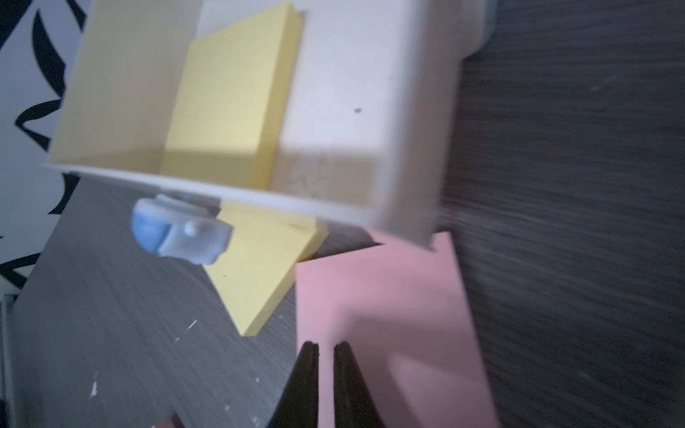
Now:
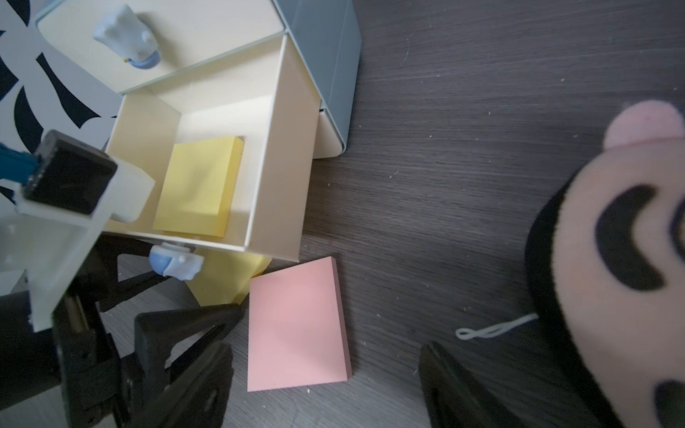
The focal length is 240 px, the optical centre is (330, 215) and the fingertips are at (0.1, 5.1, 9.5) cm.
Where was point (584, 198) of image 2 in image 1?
out of view
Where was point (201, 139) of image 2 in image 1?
[231, 24]
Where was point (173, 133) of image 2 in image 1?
[192, 33]
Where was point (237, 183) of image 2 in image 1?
[293, 99]
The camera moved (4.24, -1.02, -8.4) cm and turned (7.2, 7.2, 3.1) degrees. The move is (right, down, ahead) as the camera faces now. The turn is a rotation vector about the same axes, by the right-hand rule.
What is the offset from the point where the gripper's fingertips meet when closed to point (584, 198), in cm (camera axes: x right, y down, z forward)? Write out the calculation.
In image 1: out of view, so can't triangulate
Estimated depth: about 9.0 cm
Right of the camera = (x - centre x) * depth / focal length = (584 - 330) * 9.0 / 240 = 9.5 cm
Down from the camera = (y - centre y) * depth / focal length = (198 - 215) * 9.0 / 240 = -0.6 cm
Offset = (right, down, depth) - fingertips = (9.5, -0.6, 9.0) - (0.1, 5.1, 9.5) = (9.4, -5.7, -0.5) cm
Between the fingers? no
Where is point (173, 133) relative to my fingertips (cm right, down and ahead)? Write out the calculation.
In image 1: (192, 33)
Lens distortion: small
Without the rotation = (192, 33) rotated by (-7.2, -7.2, -3.1) degrees = (153, 72)
Disparity in y = 72 - 133 = -61 px
Pixels from centre = 72 - 215 = -143 px
Depth = (focal length * move down - pixels from centre * move ahead) / disparity = (240 * (-1.02) - (-143) * (-8.4)) / (-61) = (-244.8 - 1201.2) / (-61) = -1446 / (-61) = 23.7 cm
Right of the camera: about -15.4 cm
Down from the camera: about -7.6 cm
Offset = (right, down, depth) - fingertips = (-15.4, -7.6, 23.7) - (0.1, 5.1, 9.5) = (-15.5, -12.7, 14.2) cm
Between the fingers? no
